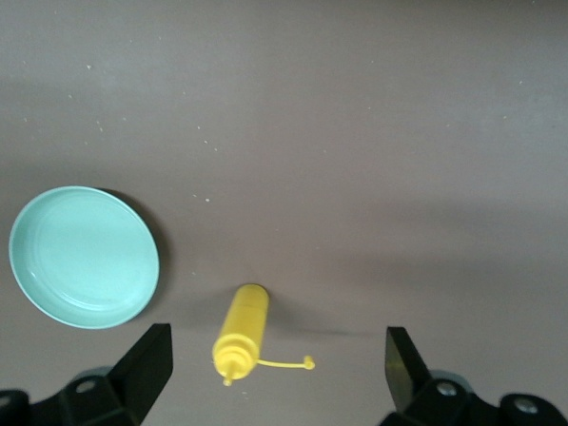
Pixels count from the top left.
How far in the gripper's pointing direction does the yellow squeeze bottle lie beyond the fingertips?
about 8.0 inches

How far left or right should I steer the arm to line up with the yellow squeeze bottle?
2.3 inches left

